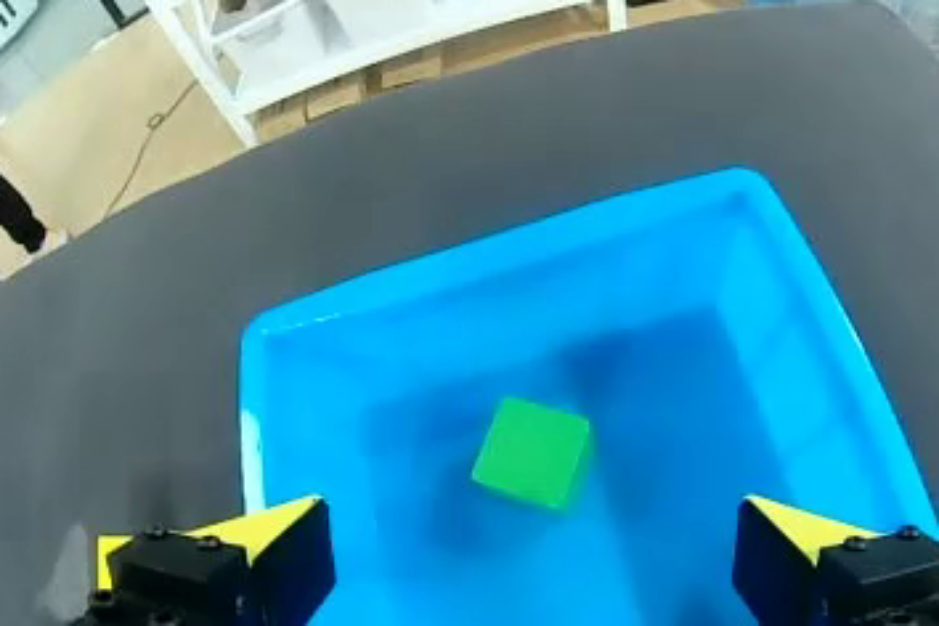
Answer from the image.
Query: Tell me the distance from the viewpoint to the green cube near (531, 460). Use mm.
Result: About 165 millimeters
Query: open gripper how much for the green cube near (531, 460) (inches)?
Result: About 1.2 inches
